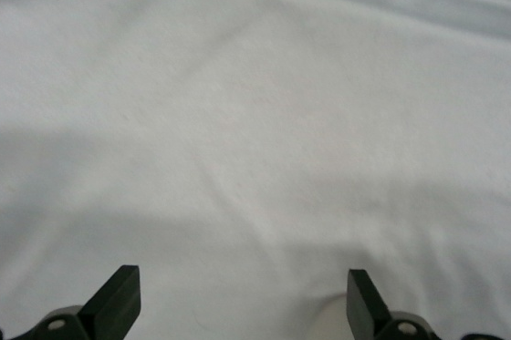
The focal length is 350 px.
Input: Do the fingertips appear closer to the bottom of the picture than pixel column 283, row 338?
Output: no
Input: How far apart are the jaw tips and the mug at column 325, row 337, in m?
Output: 0.17 meters
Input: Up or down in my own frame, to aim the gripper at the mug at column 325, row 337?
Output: down
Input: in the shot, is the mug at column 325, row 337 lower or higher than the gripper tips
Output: lower
